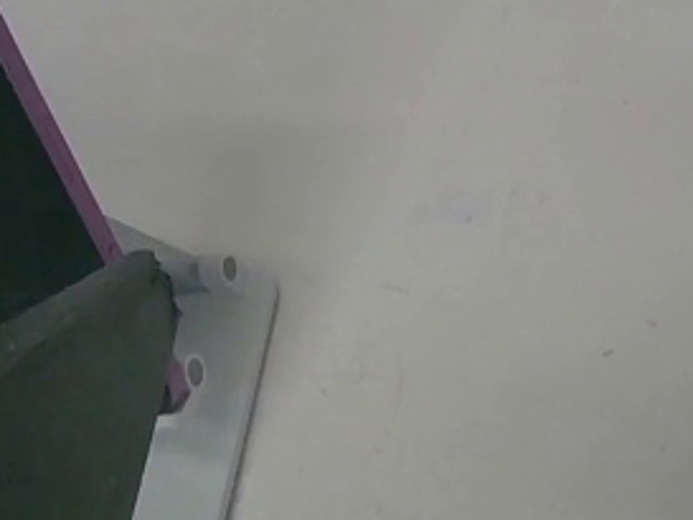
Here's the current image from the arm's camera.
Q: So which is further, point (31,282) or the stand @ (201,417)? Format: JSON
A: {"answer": "stand @ (201,417)"}
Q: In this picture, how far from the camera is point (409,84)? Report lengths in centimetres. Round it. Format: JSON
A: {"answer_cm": 41}
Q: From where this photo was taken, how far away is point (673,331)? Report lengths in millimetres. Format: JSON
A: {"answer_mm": 300}
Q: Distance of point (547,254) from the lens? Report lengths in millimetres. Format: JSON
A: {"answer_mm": 336}
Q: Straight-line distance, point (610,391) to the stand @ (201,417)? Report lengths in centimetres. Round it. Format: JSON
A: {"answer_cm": 15}
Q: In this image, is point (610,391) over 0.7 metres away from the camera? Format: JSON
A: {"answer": false}
